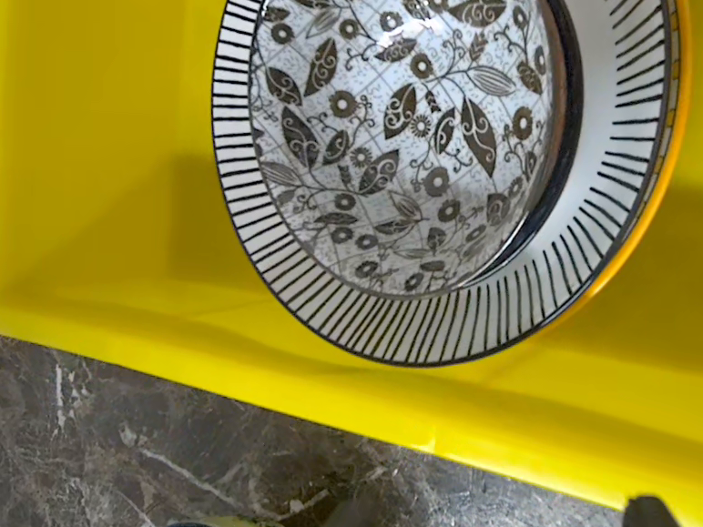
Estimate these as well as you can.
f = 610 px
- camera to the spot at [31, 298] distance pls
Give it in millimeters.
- I'd estimate 347mm.
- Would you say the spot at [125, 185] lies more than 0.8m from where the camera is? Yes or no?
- no
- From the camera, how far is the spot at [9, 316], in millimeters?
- It's roughly 329mm from the lens.
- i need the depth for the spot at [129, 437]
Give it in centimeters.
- Close to 45.0cm.
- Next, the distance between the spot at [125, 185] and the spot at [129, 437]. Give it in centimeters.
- 15.9cm or so.
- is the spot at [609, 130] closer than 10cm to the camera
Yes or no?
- no
